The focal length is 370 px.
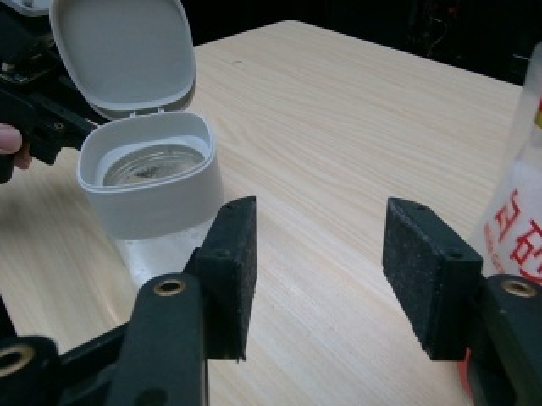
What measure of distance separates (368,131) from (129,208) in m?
0.29

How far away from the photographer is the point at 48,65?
265mm

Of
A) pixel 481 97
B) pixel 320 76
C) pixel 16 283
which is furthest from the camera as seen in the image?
pixel 320 76

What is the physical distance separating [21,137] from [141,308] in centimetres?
25.0

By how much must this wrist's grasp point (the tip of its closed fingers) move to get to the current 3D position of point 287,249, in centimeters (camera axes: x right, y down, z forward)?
(-0.2, 3.0, 17.3)

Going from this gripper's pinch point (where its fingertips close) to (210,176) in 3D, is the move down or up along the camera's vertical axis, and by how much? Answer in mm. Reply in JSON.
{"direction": "up", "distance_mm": 21}

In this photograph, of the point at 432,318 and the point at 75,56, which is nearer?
the point at 432,318

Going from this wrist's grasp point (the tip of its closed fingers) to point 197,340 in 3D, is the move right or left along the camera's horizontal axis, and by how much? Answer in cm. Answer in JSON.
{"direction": "left", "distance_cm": 2.6}

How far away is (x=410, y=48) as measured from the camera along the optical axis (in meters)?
1.63

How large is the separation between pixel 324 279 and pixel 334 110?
25.2cm

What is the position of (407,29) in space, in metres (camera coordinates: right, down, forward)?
(0.582, -0.740, 1.531)

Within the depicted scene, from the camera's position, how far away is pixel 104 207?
19.3 cm

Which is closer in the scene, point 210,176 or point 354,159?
point 210,176

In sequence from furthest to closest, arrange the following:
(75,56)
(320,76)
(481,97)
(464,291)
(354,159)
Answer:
(320,76) > (481,97) > (354,159) > (75,56) > (464,291)

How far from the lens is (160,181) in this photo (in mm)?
190

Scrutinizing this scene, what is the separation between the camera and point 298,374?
0.21 metres

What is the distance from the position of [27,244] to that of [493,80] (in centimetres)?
57.7

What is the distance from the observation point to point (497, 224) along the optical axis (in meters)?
0.16

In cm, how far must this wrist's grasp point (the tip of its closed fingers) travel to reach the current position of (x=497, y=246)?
10.2

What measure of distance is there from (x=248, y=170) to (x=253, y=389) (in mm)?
208

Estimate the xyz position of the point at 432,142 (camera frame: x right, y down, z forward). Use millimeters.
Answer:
(174, -65, 385)

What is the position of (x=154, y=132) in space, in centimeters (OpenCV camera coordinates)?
(-7.5, -4.6, 24.3)

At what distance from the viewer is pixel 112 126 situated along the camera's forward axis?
23.3 centimetres

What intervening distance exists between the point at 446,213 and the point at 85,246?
297mm

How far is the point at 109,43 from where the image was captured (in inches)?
9.09

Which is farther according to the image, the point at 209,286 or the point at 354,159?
the point at 354,159

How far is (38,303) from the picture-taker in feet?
0.86
